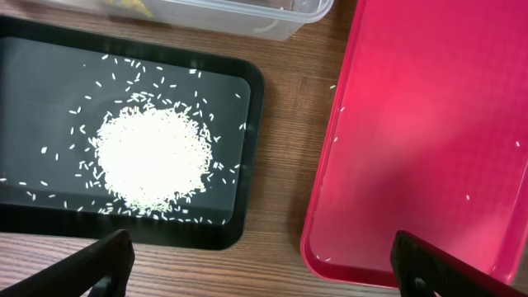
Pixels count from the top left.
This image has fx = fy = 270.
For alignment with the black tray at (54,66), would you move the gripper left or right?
I'm going with left.
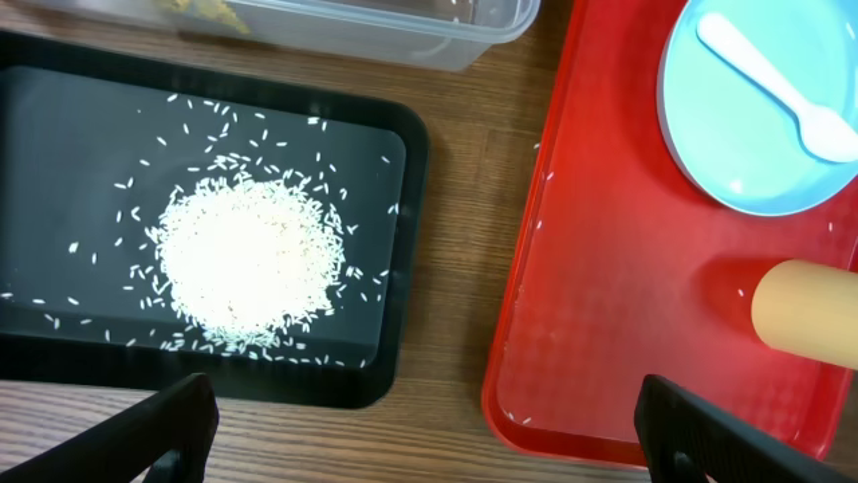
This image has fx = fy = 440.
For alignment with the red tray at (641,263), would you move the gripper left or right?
I'm going with right.
